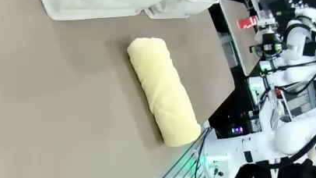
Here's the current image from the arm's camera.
Give your best guess for how wide the yellow towel at (x=163, y=90) is. Measure in centimetres. Leave out the unit. -> 7.4
Say the depth of the yellow towel at (x=163, y=90). Measure in centimetres. Leave out the unit. -> 52.4
